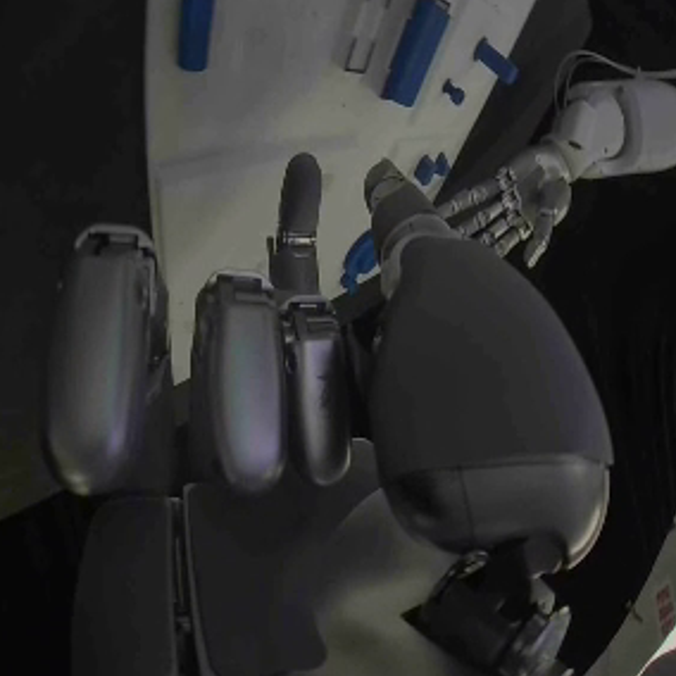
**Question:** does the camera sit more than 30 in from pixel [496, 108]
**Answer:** no

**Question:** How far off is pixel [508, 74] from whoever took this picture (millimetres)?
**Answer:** 216 mm, roughly.

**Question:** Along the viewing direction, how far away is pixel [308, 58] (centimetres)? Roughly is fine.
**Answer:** Estimated at 15 cm.

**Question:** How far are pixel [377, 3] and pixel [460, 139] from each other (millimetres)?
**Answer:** About 242 mm apart.

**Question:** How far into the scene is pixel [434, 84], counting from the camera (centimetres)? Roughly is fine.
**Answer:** Close to 23 cm.

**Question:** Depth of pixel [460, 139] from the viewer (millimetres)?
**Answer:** The depth is 339 mm.

